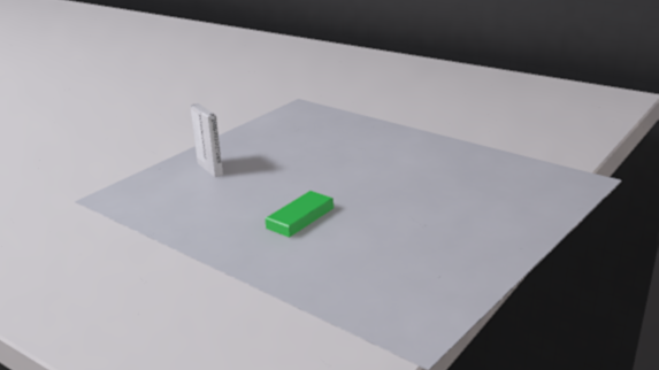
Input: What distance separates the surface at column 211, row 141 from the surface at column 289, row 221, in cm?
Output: 13.3cm.
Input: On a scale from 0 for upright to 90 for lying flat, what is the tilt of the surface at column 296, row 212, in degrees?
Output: 89 degrees.
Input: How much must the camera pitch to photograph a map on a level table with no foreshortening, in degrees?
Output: 63 degrees.
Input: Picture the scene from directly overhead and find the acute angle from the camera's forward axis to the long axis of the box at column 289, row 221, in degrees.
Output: 39 degrees.
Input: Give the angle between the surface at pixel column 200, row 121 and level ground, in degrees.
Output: 89 degrees.
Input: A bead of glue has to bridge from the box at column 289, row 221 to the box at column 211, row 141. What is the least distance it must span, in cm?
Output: 10.2cm.
